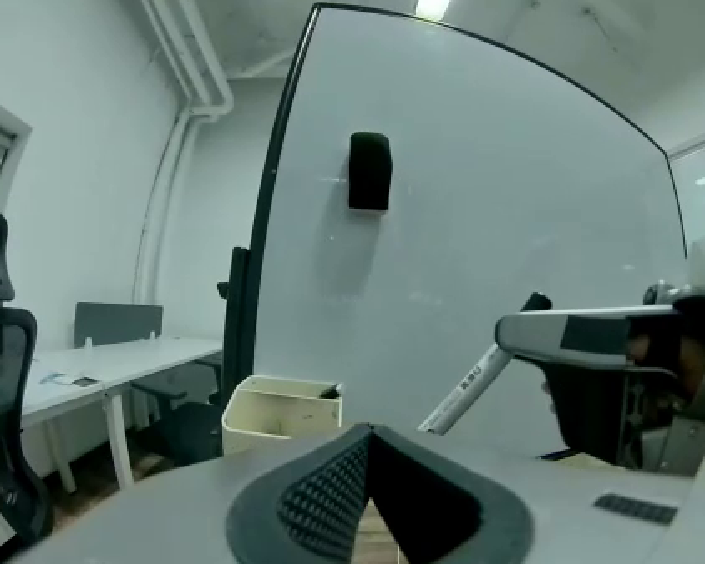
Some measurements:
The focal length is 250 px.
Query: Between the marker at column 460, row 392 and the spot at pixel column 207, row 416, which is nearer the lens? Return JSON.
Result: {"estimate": "marker at column 460, row 392"}
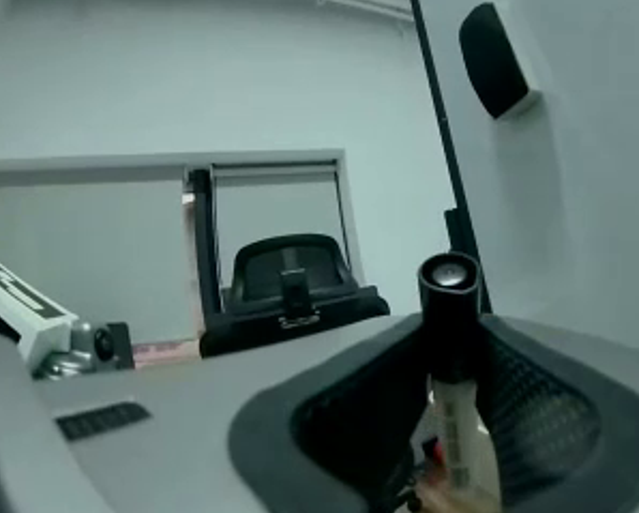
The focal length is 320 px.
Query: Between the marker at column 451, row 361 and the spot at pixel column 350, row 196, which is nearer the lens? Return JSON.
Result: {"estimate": "marker at column 451, row 361"}
